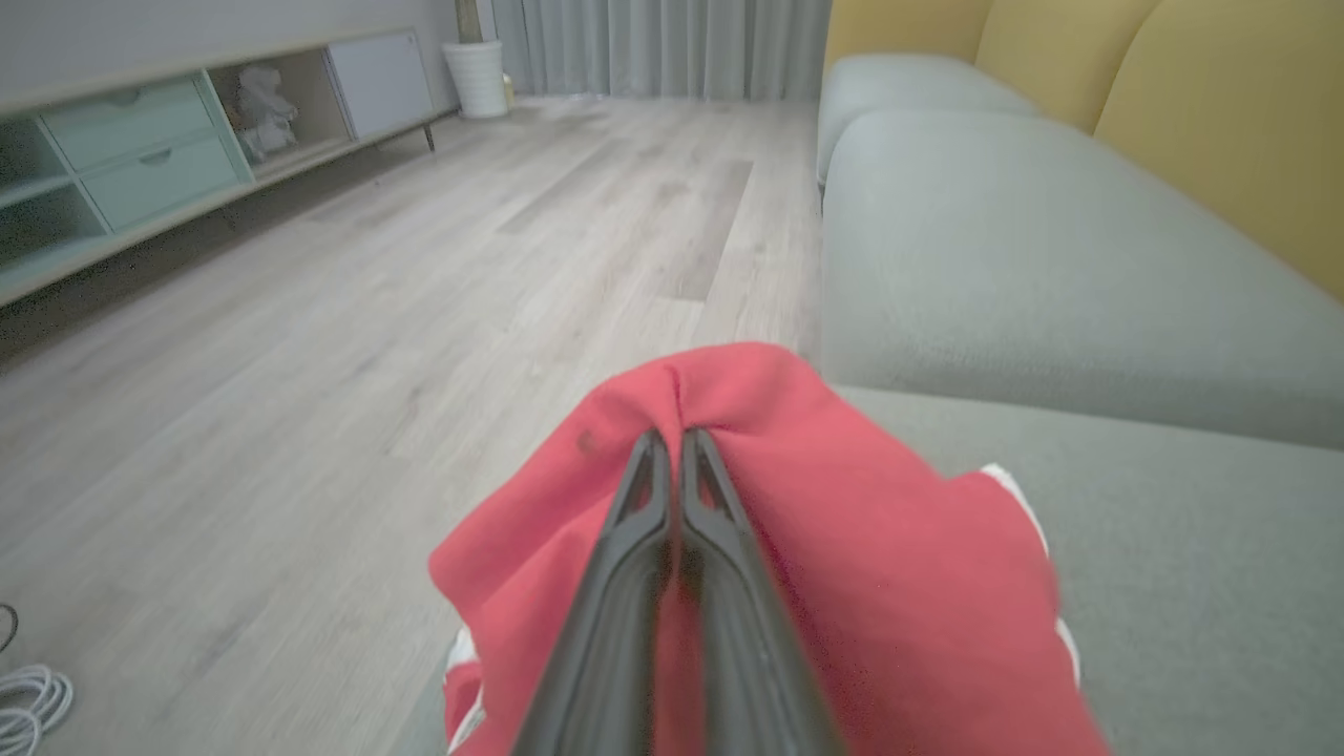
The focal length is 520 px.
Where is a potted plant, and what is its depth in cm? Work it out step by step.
Pixel: (474, 56)
Opposite edges: (446, 61), (501, 56)
Apparent size = √((501 − 446)² + (61 − 56)²) = 55 px
Physical size ≈ 29.2 cm
Depth = focal length × physical size / apparent size = 520 × 29.2 / 55 = 276.1 cm
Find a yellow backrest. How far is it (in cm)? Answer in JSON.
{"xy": [1224, 106], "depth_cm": 80.5}
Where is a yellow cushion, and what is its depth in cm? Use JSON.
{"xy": [1056, 40], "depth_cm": 140.5}
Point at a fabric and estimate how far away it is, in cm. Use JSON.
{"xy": [1037, 285], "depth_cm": 54.1}
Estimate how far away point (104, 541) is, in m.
0.73
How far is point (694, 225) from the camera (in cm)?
162.0
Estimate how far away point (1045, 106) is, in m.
1.43
